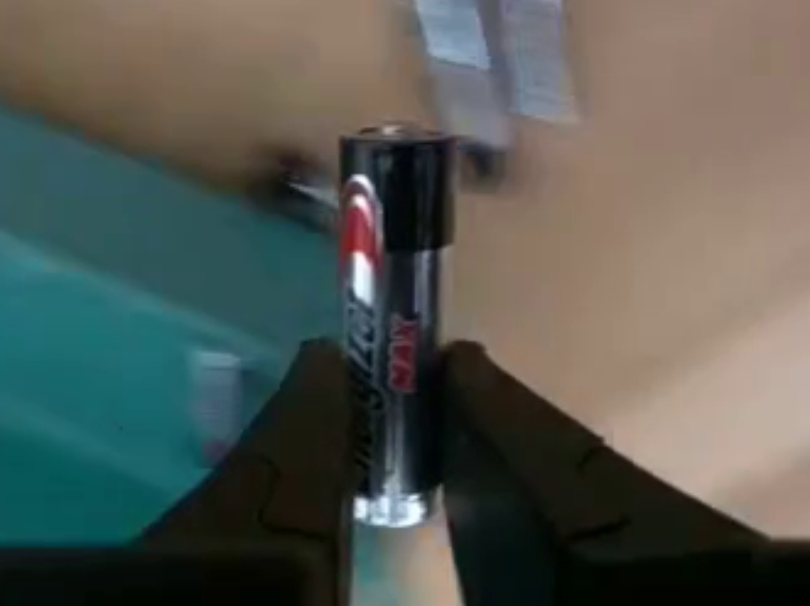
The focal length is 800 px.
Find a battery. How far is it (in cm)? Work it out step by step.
Position in the image: (398, 158)
Edges: (343, 323), (439, 326)
Apparent span = √((439 - 343)² + (326 - 323)²) = 96 px
True span ≈ 1.1 cm
Distance from the camera = focal length × true span / apparent span = 800 × 1.1 / 96 = 9.2 cm
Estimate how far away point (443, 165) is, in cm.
8.7
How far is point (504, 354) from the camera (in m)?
0.200
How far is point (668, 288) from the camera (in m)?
0.174
